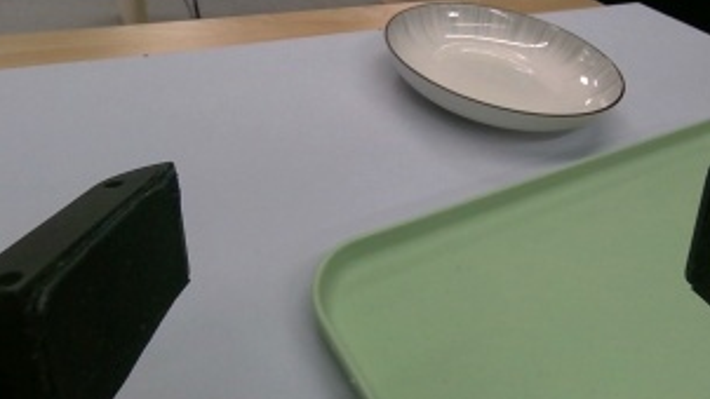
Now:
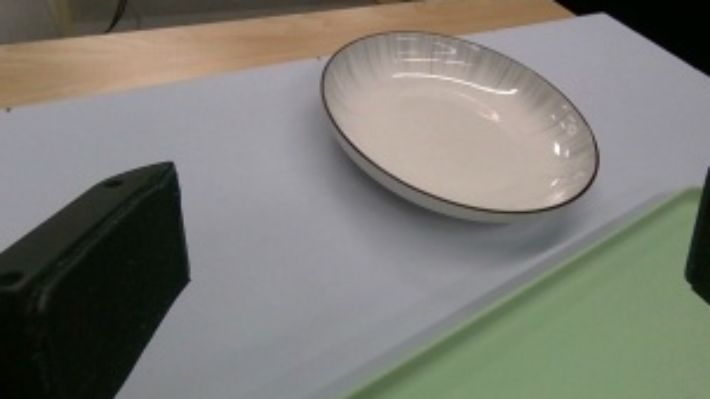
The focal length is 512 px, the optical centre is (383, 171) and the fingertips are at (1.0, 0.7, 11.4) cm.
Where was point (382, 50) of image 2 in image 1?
[433, 16]
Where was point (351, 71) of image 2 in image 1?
[408, 30]
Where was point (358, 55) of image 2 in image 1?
[413, 18]
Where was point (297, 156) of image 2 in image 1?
[365, 88]
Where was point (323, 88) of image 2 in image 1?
[386, 33]
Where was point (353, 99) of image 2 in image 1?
[410, 51]
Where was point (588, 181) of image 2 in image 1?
[617, 98]
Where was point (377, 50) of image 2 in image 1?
[429, 16]
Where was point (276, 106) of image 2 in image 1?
[346, 57]
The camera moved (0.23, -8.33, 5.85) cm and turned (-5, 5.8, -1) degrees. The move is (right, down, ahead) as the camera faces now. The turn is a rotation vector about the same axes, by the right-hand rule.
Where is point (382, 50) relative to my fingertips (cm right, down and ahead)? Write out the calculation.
Same point in image 1: (433, 16)
Lens distortion: small
Without the rotation = (433, 16) rotated by (5, -5.8, 1) degrees = (385, -33)
Disparity in y = -33 - 50 = -83 px
Pixels from centre = -33 - 171 = -204 px
Depth = (focal length · move down - pixels from centre · move ahead) / disparity = (512 · (-8.33) - (-204) · 5.85) / (-83) = (-4264.96 - (-1193.4)) / (-83) = -3071.56 / (-83) = 37.0 cm
Right of the camera = (x - centre x) · depth / focal length = (382 - 383) · 37.0 / 512 = -0.1 cm
Down from the camera = (y - centre y) · depth / focal length = (50 - 171) · 37.0 / 512 = -8.7 cm
Offset = (right, down, depth) - fingertips = (-0.1, -8.7, 37.0) - (1.0, 0.7, 11.4) = (-1.1, -9.4, 25.6) cm
Would closing now pinch that exact spot? no
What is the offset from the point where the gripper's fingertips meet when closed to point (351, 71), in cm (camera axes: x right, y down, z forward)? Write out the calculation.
Same point in image 1: (408, 30)
Lens distortion: small
Without the rotation = (408, 30) rotated by (5, -5.8, 1) degrees = (359, -19)
Disparity in y = -19 - 71 = -90 px
Pixels from centre = -19 - 171 = -190 px
Depth = (focal length · move down - pixels from centre · move ahead) / disparity = (512 · (-8.33) - (-190) · 5.85) / (-90) = (-4264.96 - (-1111.5)) / (-90) = -3153.46 / (-90) = 35.0 cm
Right of the camera = (x - centre x) · depth / focal length = (351 - 383) · 35.0 / 512 = -2.2 cm
Down from the camera = (y - centre y) · depth / focal length = (71 - 171) · 35.0 / 512 = -6.8 cm
Offset = (right, down, depth) - fingertips = (-2.2, -6.8, 35.0) - (1.0, 0.7, 11.4) = (-3.2, -7.5, 23.6) cm
Would closing now pinch that exact spot? no
